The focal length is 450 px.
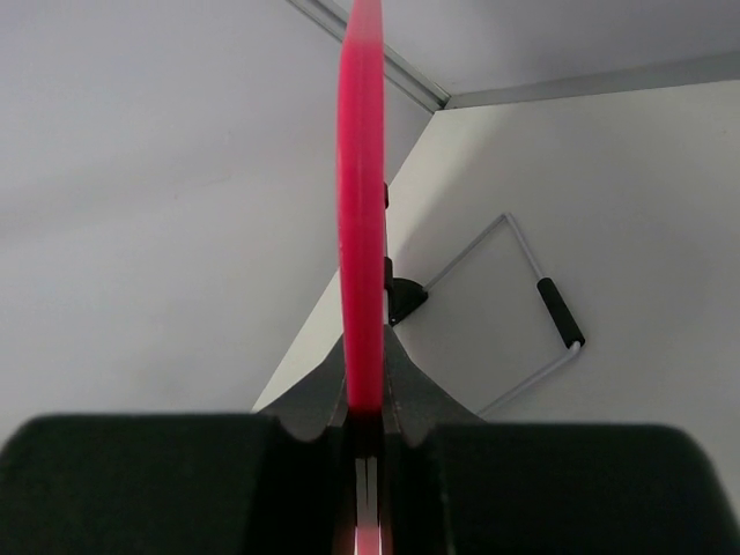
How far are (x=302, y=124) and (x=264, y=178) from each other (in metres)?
0.09

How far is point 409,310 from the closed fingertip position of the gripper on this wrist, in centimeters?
26.8

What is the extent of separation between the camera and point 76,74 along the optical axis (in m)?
0.55

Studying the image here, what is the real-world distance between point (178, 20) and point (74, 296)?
15.45 inches

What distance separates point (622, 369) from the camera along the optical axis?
222mm

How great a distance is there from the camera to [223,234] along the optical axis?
2.135 feet

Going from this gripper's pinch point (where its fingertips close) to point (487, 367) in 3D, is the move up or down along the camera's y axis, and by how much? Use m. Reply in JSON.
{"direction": "down", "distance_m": 0.038}

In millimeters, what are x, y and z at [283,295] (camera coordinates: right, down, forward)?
(-136, 18, 703)

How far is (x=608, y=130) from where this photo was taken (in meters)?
0.31

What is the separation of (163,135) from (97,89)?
3.49 inches

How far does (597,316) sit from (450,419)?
206mm

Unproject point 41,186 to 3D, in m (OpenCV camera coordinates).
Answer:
(-0.422, -0.124, 0.571)

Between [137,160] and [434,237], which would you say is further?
[137,160]

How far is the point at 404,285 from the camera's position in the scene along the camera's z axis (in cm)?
41.0

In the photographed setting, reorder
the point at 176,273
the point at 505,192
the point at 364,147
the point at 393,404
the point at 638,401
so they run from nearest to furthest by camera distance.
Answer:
1. the point at 364,147
2. the point at 393,404
3. the point at 638,401
4. the point at 505,192
5. the point at 176,273

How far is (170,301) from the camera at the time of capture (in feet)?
2.17

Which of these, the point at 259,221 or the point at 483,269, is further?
the point at 259,221

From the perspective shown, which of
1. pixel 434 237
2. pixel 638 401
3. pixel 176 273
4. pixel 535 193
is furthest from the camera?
pixel 176 273

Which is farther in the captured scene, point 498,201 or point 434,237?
point 434,237

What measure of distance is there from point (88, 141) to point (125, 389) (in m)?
0.36

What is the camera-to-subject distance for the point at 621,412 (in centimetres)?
21.3

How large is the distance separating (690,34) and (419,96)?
1.362 ft

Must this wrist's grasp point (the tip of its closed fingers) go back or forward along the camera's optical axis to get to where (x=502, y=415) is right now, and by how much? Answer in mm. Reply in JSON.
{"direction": "forward", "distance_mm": 123}

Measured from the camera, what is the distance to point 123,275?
0.63 m

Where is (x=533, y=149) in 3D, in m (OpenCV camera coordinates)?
(0.136, -0.112, 0.377)

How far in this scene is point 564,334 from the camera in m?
0.26

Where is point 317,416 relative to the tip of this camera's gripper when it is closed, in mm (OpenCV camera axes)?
(-8, 5, -74)
